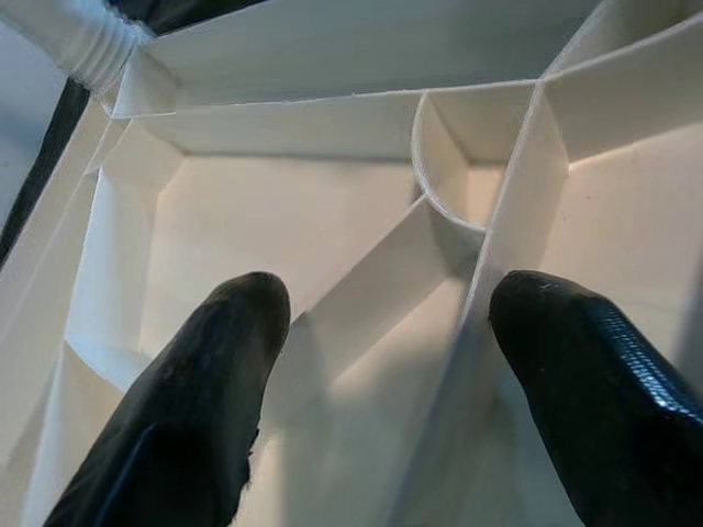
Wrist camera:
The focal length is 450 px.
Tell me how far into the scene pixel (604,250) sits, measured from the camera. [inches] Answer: Around 4.2 in
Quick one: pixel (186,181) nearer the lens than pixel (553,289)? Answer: No
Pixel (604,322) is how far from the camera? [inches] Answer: Around 2.6 in
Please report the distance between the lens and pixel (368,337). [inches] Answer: Around 4.9 in
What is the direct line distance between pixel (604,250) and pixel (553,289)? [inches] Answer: Around 1.4 in
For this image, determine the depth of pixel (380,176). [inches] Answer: Around 5.9 in
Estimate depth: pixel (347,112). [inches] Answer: Around 5.5 in
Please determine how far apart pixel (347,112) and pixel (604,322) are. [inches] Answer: Around 3.9 in
